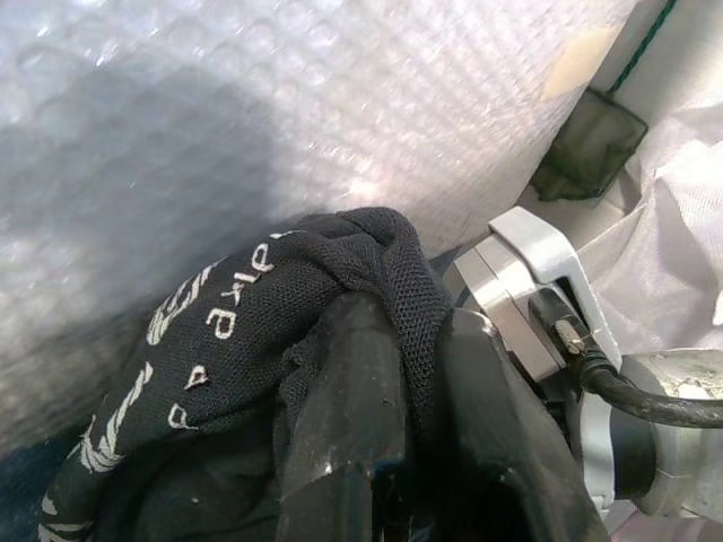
Question: What's the camera's distance to point (333, 153)?
Answer: Maybe 0.139 m.

Question: Give the depth of point (658, 491) relative to the camera.
Answer: I'd estimate 0.158 m.

Question: How far away from the viewer does point (284, 311) sit?
Answer: Depth: 0.088 m.

Question: From this vantage point, how far off is point (442, 433)?
Answer: Point (442, 433) sits about 0.060 m away.

Question: Point (498, 490) is how far from the camera?
Answer: I'd estimate 0.051 m.

Question: Looking at this photo, what's the depth of point (573, 291)?
Answer: About 0.120 m.

Question: How far is point (704, 507) from me, looking through this camera?
Answer: Depth: 0.161 m.

